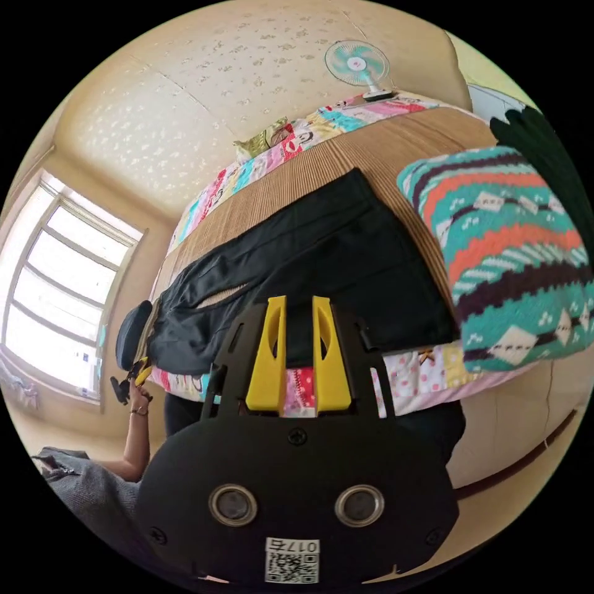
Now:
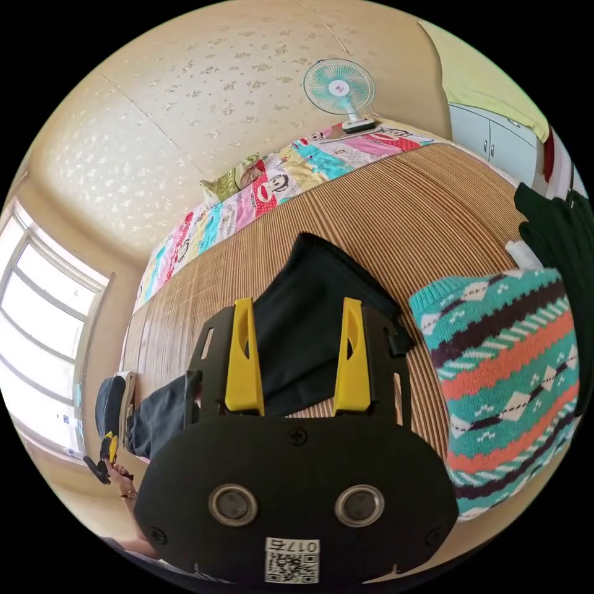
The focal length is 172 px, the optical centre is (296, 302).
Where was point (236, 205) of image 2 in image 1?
[267, 157]
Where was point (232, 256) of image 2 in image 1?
[262, 190]
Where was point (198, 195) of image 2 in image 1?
[231, 155]
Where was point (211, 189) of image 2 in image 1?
[244, 147]
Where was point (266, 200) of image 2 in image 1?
[294, 150]
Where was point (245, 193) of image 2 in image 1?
[275, 149]
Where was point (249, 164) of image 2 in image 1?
[278, 126]
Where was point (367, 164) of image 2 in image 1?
[379, 120]
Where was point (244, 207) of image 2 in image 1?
[273, 158]
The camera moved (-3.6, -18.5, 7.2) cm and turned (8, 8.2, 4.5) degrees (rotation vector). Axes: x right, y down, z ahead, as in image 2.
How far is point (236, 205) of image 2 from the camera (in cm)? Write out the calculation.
Same point in image 1: (267, 157)
Lens distortion: too large to triangulate
Depth by eye ≈ 74.7 cm
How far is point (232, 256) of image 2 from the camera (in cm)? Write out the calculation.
Same point in image 1: (262, 190)
Lens distortion: too large to triangulate
Depth by eye ≈ 52.9 cm
